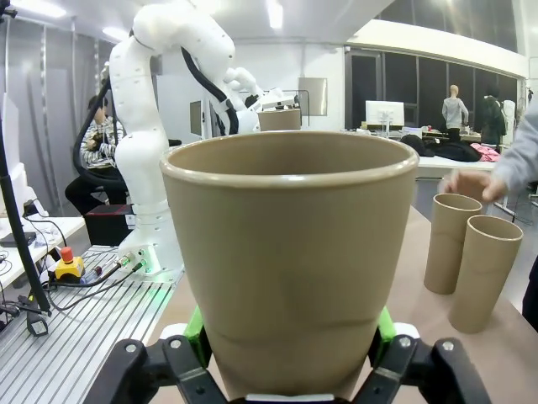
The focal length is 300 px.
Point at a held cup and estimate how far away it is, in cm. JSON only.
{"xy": [290, 253], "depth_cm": 6.7}
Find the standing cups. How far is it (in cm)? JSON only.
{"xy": [483, 269], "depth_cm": 31.4}
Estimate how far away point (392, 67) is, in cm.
554.2
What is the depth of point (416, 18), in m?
4.986
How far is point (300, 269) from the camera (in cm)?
6.8
